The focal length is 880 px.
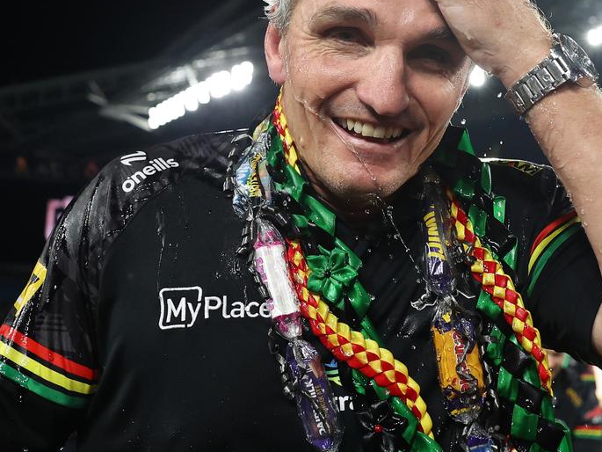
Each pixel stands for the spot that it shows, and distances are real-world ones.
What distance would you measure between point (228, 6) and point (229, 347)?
1286 cm

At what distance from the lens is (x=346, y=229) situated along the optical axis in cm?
176

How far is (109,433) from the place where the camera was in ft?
5.30

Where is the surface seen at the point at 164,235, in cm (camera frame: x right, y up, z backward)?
(-26, -2, -170)

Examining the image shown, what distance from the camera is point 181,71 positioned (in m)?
17.0

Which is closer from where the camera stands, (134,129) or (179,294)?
(179,294)

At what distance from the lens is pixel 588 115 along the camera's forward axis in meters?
1.41

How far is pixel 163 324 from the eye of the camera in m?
1.60

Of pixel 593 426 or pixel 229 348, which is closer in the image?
pixel 229 348

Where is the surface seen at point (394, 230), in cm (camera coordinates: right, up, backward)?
(19, -1, -176)

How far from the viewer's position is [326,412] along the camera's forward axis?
154 cm

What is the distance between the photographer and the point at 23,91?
1932 centimetres

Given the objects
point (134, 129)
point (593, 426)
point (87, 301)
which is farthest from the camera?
point (134, 129)

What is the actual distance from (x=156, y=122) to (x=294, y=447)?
704 inches

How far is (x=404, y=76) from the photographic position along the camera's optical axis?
5.20 feet

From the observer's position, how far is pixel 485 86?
3.48 m

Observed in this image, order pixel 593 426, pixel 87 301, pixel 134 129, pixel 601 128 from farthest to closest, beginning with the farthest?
pixel 134 129
pixel 593 426
pixel 87 301
pixel 601 128

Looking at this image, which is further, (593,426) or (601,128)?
(593,426)

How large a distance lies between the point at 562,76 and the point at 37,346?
104 cm

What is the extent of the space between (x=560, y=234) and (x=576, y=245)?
46mm

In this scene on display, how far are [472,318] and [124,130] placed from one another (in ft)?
70.4

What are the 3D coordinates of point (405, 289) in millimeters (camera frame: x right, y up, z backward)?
(204, -124, -1707)

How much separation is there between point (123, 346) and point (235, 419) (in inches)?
9.4
